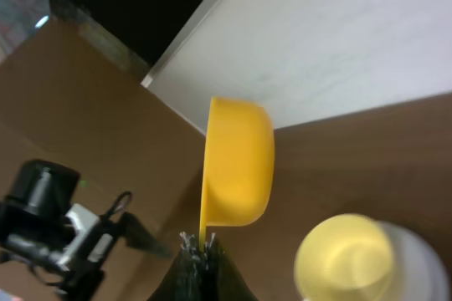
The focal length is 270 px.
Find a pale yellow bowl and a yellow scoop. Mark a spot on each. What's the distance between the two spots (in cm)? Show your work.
Pale yellow bowl: at (345, 256), depth ≈ 35.8 cm
Yellow scoop: at (240, 145), depth ≈ 10.1 cm
Offset in the image plane ≈ 22.2 cm
Depth offset = 35.8 - 10.1 = 25.7 cm
Total distance = √(offset in the image plane² + depth offset²) = √(22.2² + 25.7²) = 34.0 cm
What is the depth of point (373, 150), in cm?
48.5
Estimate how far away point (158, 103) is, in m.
1.090
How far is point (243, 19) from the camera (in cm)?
54.2
